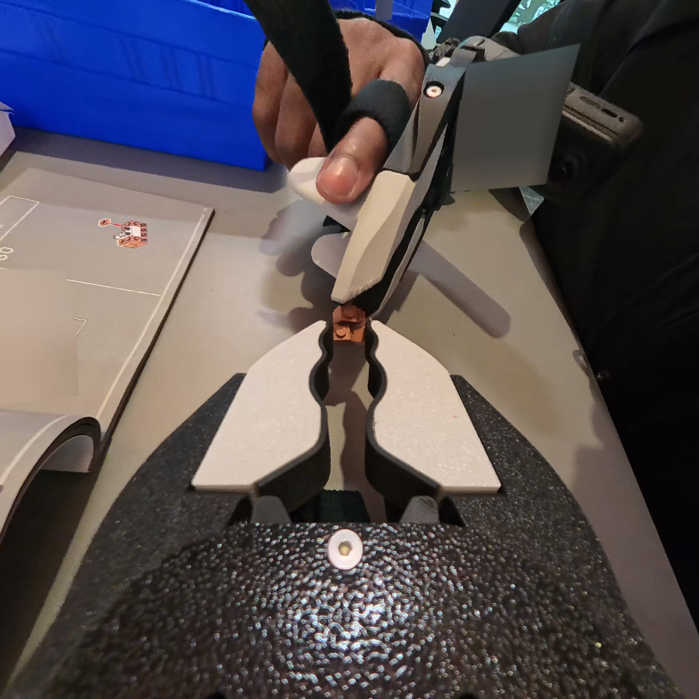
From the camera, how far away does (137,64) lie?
0.201m

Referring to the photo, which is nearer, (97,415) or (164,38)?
(97,415)

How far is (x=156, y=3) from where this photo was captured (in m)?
0.175

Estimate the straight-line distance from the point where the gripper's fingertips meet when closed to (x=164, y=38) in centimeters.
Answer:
22.9

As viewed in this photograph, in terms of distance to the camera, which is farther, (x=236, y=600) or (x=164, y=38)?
(x=164, y=38)

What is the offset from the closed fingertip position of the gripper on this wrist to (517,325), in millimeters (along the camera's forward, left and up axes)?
(106, -143, 10)

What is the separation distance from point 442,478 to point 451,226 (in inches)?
11.65

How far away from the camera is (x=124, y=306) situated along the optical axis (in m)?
0.175

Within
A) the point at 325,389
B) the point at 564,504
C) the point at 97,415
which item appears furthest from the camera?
the point at 97,415

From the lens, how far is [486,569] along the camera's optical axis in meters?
0.047

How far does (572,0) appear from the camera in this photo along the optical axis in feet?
0.862

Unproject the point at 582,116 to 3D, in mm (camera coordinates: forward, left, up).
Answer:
(145, -115, 115)

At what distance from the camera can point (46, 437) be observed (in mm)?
107

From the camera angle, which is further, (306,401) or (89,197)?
(89,197)

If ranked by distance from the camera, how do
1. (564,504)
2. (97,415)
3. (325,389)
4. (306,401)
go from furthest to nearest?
(97,415)
(325,389)
(306,401)
(564,504)

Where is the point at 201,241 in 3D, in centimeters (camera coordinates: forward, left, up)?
(21.7, 11.0, 8.0)

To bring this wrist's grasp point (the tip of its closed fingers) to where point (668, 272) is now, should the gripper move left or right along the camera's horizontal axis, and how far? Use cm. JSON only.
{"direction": "right", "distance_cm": 20.8}

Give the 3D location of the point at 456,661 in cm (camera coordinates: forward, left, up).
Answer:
(3.8, -1.4, -4.1)

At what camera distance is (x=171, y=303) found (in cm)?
18.5

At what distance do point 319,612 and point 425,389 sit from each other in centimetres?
5.9

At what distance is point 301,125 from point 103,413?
0.569 ft

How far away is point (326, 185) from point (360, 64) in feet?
0.243

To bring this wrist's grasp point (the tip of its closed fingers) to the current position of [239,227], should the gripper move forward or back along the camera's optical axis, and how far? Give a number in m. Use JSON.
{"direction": "forward", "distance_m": 0.090}

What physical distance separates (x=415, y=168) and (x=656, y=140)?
22.2 cm

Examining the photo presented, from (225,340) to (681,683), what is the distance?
296mm

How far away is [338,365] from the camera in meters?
0.191

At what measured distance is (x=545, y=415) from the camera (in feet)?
0.682
